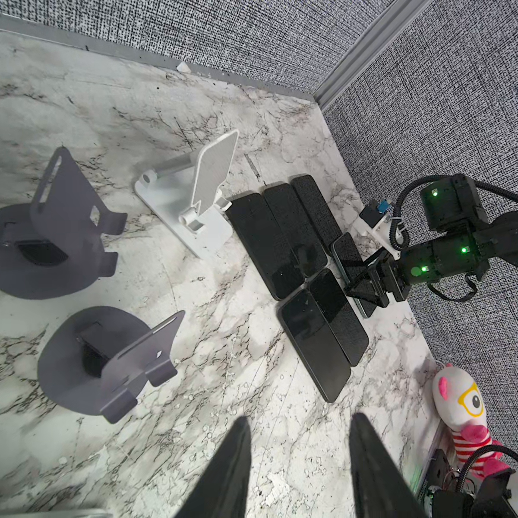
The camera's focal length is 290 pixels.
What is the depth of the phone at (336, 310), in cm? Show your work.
Real span ≈ 14.5 cm
Edge pixels: (317, 275), (362, 355)
Span in pixels = √((362 - 317)² + (355 - 275)²) = 92 px
Depth = focal length × real span / span in pixels = 290 × 14.5 / 92 = 45.7 cm
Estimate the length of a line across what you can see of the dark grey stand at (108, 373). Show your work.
Real span ≈ 9.6 cm
Edge pixels: (106, 418), (112, 307)
Span in pixels = √((112 - 106)² + (418 - 307)²) = 111 px
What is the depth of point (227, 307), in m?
0.35
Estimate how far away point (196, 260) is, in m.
0.34
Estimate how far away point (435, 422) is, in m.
0.57
